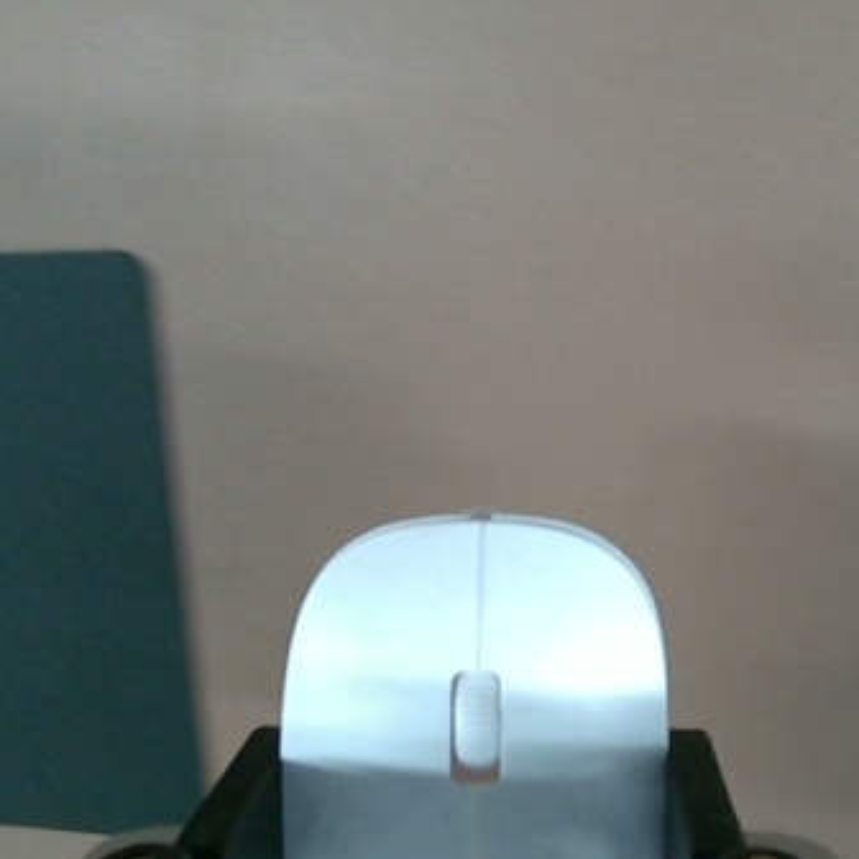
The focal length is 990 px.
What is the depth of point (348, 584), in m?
0.146
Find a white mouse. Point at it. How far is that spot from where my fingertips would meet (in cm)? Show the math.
Where the fingertips would meet: pixel (477, 810), depth ≈ 16.4 cm
White mouse: pixel (476, 668), depth ≈ 14.4 cm
Ahead = object depth − fingertip depth = 14.4 − 16.4 = -2.0 cm
Right of the fingertips ≈ 0.1 cm
Down from the fingertips ≈ -2.8 cm
Total distance = √(ahead² + right² + down²) = √((-2.0)² + 0.1² + (-2.8)²) = 3.4 cm
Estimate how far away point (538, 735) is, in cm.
14.4
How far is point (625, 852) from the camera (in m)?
0.146
